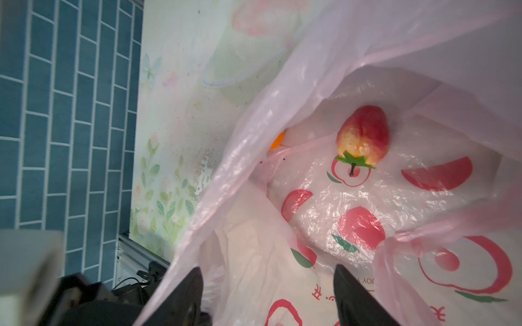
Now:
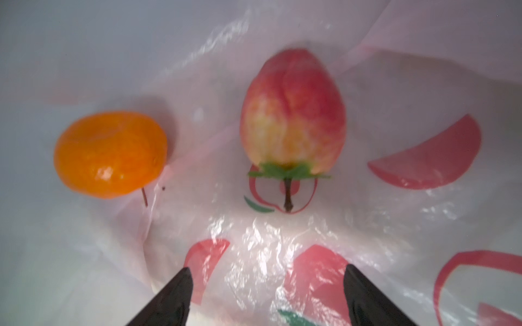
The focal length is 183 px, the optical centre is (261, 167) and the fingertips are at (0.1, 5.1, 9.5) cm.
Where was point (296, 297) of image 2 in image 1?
[343, 230]
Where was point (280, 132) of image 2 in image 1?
[356, 142]
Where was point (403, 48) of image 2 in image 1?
[433, 117]
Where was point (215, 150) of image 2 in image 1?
[316, 145]
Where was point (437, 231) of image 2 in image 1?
[432, 214]
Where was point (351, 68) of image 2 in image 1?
[402, 120]
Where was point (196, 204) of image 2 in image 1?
[299, 170]
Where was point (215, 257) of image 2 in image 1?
[303, 199]
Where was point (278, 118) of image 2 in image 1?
[356, 136]
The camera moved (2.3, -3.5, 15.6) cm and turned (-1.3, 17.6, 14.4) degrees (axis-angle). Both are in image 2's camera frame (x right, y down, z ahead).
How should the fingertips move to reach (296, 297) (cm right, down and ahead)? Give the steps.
Same point in image 1: (343, 230)
Lens distortion: small
With the camera's turn undone = (343, 230) rotated by (1.3, -17.6, -14.4) degrees = (293, 206)
Shift in y = 206 - 297 = -91 px
Pixels from centre = 206 - 167 = 39 px
Depth = (focal length * move down - pixels from centre * move ahead) / shift = (183 * (-3.5) - 39 * 15.6) / (-91) = (-640.5 - 608.4) / (-91) = -1248.9 / (-91) = 13.7 cm
Right of the camera ~ 2.6 cm
Down from the camera ~ 9.1 cm
Offset = (right, down, depth) - fingertips = (2.6, 9.1, 13.7) - (0.1, 5.1, 9.5) = (2.5, 4.0, 4.2) cm
Between the fingers? no
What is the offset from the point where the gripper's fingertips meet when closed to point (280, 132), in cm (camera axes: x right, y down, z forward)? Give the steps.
Same point in image 1: (356, 142)
Lens distortion: small
With the camera's turn undone = (356, 142) rotated by (1.3, -17.6, -14.4) degrees = (285, 126)
Shift in y = 126 - 132 = -6 px, too small to triangulate
Estimated depth ~ 8.7 cm
Right of the camera ~ 0.9 cm
Down from the camera ~ -1.5 cm
Offset = (right, down, depth) - fingertips = (0.9, -1.5, 8.7) - (0.1, 5.1, 9.5) = (0.8, -6.6, -0.8) cm
Between the fingers? no
